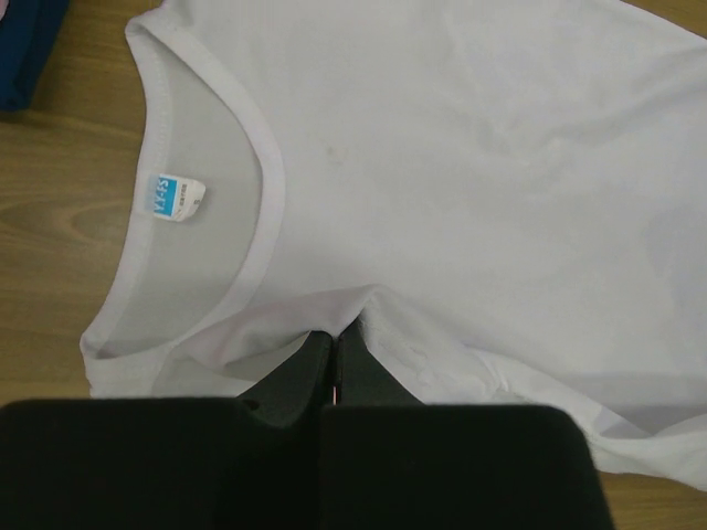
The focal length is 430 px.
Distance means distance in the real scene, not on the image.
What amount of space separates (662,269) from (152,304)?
0.360 meters

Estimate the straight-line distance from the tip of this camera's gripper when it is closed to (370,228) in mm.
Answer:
135

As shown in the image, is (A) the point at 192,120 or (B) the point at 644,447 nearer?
(A) the point at 192,120

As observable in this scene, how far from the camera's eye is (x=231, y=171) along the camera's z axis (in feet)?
0.842

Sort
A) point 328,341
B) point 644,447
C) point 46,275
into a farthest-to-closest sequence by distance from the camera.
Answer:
point 644,447 → point 46,275 → point 328,341

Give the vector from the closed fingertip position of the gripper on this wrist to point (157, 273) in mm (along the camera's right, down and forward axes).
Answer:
(-108, -17, 99)

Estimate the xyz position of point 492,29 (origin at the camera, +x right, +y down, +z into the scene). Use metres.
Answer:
(0.093, -0.166, 0.294)

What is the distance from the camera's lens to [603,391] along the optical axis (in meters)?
0.315

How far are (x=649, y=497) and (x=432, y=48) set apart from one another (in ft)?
1.196

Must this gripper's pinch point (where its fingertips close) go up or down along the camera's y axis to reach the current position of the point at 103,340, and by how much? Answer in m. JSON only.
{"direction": "down", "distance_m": 0.021}

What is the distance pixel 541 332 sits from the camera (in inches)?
11.93

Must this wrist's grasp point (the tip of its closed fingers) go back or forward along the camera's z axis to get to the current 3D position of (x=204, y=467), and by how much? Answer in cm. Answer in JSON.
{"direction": "back", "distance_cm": 11.8}

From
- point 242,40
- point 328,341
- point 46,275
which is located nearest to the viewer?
point 328,341

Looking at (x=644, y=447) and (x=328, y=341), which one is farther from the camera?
(x=644, y=447)

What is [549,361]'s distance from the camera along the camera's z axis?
0.305 meters

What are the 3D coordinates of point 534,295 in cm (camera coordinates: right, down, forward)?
(12.4, 1.8, 30.2)

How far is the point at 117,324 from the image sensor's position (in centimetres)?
24.3

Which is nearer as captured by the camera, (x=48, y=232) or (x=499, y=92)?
(x=48, y=232)

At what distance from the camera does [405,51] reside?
0.281 metres

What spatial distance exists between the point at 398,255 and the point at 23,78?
22.3cm

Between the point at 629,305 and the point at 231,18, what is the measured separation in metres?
0.336

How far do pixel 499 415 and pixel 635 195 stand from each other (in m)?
0.357

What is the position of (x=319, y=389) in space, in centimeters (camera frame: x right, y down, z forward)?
(-0.7, 2.4, 8.8)

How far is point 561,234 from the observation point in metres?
0.307

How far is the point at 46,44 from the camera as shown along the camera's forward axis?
0.228m

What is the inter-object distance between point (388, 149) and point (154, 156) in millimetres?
141

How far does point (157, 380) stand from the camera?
24.4 cm
